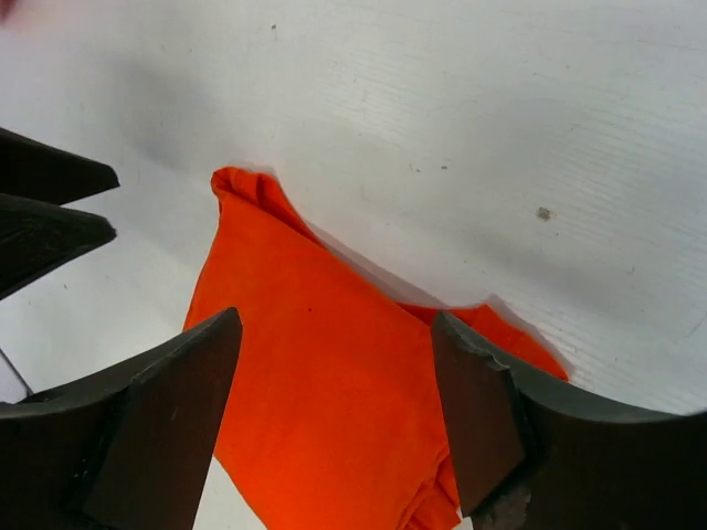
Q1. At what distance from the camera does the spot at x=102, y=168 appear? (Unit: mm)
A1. 282 millimetres

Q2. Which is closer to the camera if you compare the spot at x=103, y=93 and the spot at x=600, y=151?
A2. The spot at x=600, y=151

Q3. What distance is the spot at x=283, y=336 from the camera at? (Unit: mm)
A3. 274 millimetres

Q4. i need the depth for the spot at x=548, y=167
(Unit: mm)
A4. 198 millimetres

